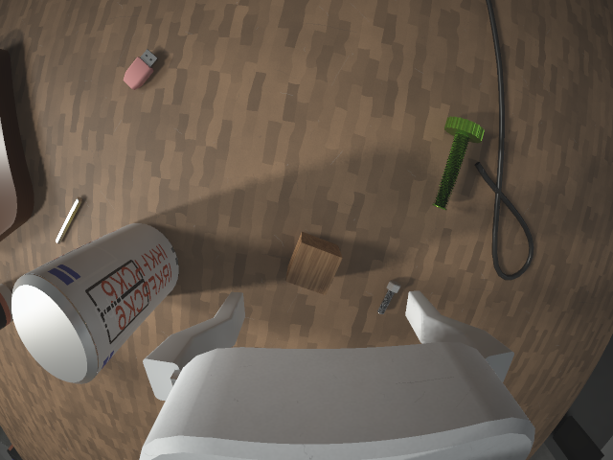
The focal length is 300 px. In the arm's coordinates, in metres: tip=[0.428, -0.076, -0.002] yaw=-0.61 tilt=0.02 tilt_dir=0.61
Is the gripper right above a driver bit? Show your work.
Driver bit: at (69, 219)
Going straight down, the gripper lands at: (323, 276)
Offset right in the picture ≈ -0.222 m
Offset up in the picture ≈ 0.034 m
Picture right, in the arm's axes = (cos(yaw), sin(yaw)) = (cos(-0.61), sin(-0.61)) = (0.820, -0.573)
Picture up, in the arm's axes = (-sin(yaw), cos(yaw)) = (0.573, 0.820)
Move = offset right × picture right + offset up × picture up = -0.222 × (0.820, -0.573) + 0.034 × (0.573, 0.820) = (-0.163, 0.155) m
New position = tip + move = (0.428, -0.076) + (-0.163, 0.155) = (0.265, 0.079) m
Length of the move = √((-0.163)² + 0.155²) = 0.225 m
Lined up (within 0.02 m)? 0.225 ≥ 0.02, so no
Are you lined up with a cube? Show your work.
Cube: at (313, 264)
Going straight down, the gripper lands at: (323, 276)
Offset right in the picture ≈ -0.006 m
Offset up in the picture ≈ 0.009 m
Picture right, in the arm's axes = (cos(yaw), sin(yaw)) = (cos(-0.61), sin(-0.61)) = (0.820, -0.573)
Picture up, in the arm's axes = (-sin(yaw), cos(yaw)) = (0.573, 0.820)
Move = offset right × picture right + offset up × picture up = -0.006 × (0.820, -0.573) + 0.009 × (0.573, 0.820) = (0.000, 0.011) m
New position = tip + move = (0.428, -0.076) + (0.000, 0.011) = (0.428, -0.065) m
Length of the move = √(0.000² + 0.011²) = 0.011 m
Lined up (within 0.02 m)? 0.011 < 0.02, so yes
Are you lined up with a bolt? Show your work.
Bolt: at (389, 295)
Going straight down, the gripper lands at: (323, 276)
Offset right in the picture ≈ 0.053 m
Offset up in the picture ≈ -0.027 m
Picture right, in the arm's axes = (cos(yaw), sin(yaw)) = (cos(-0.61), sin(-0.61)) = (0.820, -0.573)
Picture up, in the arm's axes = (-sin(yaw), cos(yaw)) = (0.573, 0.820)
Move = offset right × picture right + offset up × picture up = 0.053 × (0.820, -0.573) + (-0.027) × (0.573, 0.820) = (0.028, -0.053) m
New position = tip + move = (0.428, -0.076) + (0.028, -0.053) = (0.456, -0.129) m
Length of the move = √(0.028² + (-0.053)²) = 0.060 m
Lined up (within 0.02 m)? 0.060 ≥ 0.02, so no
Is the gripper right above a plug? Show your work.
Plug: at (140, 70)
Going straight down, the gripper lands at: (323, 276)
Offset right in the picture ≈ -0.136 m
Offset up in the picture ≈ 0.149 m
Picture right, in the arm's axes = (cos(yaw), sin(yaw)) = (cos(-0.61), sin(-0.61)) = (0.820, -0.573)
Picture up, in the arm's axes = (-sin(yaw), cos(yaw)) = (0.573, 0.820)
Move = offset right × picture right + offset up × picture up = -0.136 × (0.820, -0.573) + 0.149 × (0.573, 0.820) = (-0.026, 0.200) m
New position = tip + move = (0.428, -0.076) + (-0.026, 0.200) = (0.402, 0.124) m
Length of the move = √((-0.026)² + 0.200²) = 0.202 m
Lined up (within 0.02 m)? 0.202 ≥ 0.02, so no
